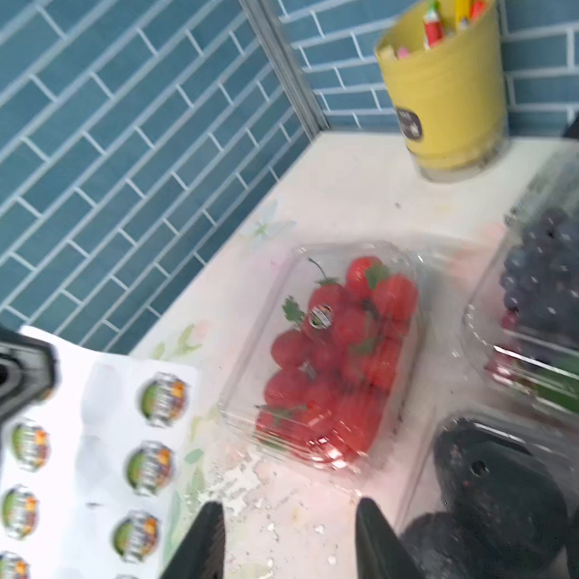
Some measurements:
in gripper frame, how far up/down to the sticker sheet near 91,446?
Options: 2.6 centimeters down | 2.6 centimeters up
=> 2.6 centimeters down
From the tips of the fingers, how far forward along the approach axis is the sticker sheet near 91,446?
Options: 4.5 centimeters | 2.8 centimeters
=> 4.5 centimeters
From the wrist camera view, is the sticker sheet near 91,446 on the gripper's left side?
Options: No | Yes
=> Yes
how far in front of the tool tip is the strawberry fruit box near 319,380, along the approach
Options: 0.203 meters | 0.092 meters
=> 0.203 meters
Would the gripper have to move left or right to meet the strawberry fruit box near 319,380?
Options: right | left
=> right
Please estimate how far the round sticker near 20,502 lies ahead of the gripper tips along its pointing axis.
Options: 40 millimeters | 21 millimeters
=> 40 millimeters
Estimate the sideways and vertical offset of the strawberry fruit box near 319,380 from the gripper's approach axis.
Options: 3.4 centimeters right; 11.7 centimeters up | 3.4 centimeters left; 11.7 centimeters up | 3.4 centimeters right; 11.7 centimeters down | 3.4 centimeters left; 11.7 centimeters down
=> 3.4 centimeters right; 11.7 centimeters down
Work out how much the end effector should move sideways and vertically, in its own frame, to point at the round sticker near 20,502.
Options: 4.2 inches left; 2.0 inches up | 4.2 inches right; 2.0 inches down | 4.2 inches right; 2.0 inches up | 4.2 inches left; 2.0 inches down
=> 4.2 inches left; 2.0 inches down
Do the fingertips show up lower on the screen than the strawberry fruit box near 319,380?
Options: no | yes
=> yes
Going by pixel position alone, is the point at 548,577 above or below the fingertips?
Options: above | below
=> below
